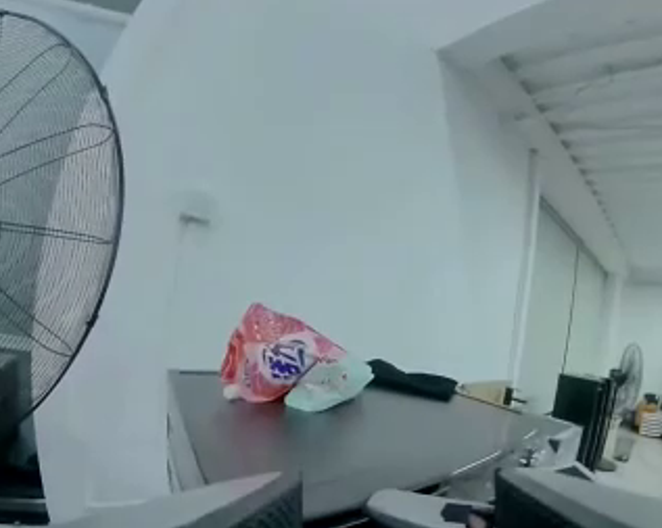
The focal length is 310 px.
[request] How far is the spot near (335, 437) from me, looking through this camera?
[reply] 37.1 centimetres.
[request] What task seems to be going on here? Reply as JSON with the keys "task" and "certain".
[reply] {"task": "possibly handling the bag or dark cloth on the grey surface", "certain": false}
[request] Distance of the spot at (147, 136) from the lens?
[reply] 84.9 centimetres.
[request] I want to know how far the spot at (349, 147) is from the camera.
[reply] 120.3 centimetres.
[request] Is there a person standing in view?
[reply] No, there is nobody in view.
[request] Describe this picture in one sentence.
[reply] A crumpled pink and pale green bag and a dark cloth-like item lie on a dark grey surface in front of a white wall, with a large black wire fan on the left and another fan in the background on the right.
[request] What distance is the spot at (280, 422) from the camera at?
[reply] 40.5 centimetres.
